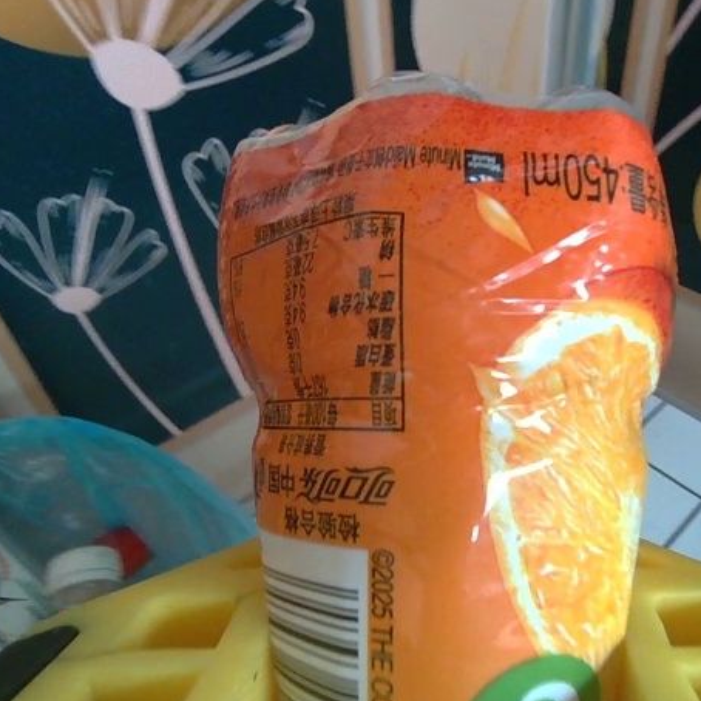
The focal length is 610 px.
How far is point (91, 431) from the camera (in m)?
0.306
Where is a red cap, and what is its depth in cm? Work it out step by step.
Position in the image: (136, 553)
Edge pixels: (108, 532), (141, 567)
Apparent span = sqrt((141 - 108)^2 + (567 - 532)^2) = 48 px
Physical span ≈ 2.6 cm
Distance from the camera = focal length * physical span / apparent span = 610 * 2.6 / 48 = 33.0 cm
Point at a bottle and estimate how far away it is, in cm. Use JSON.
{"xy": [81, 575], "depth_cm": 29.8}
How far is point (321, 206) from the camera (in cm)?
6.3
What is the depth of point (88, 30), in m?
0.363
